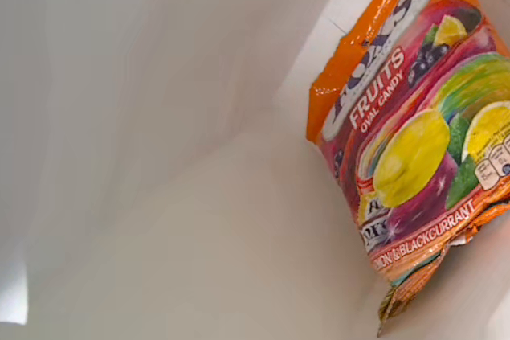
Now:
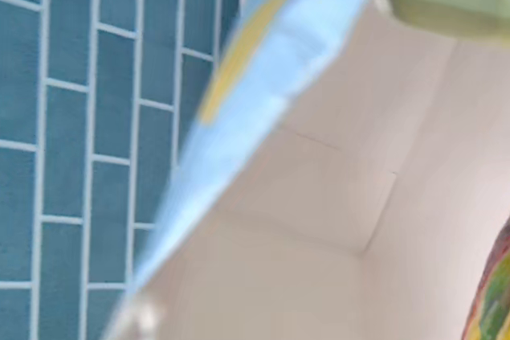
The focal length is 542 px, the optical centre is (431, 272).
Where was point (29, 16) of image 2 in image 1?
out of view
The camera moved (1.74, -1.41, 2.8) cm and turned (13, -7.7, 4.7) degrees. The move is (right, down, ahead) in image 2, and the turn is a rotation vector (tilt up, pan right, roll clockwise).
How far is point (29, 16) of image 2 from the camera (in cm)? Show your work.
In image 1: out of view, so can't triangulate
Depth: about 52.2 cm
